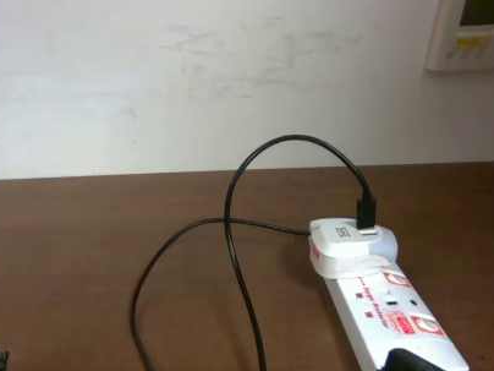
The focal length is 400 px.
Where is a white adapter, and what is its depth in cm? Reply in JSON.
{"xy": [389, 322], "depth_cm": 29.7}
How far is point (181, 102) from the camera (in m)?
0.58
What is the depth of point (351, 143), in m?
0.61
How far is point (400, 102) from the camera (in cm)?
57.8
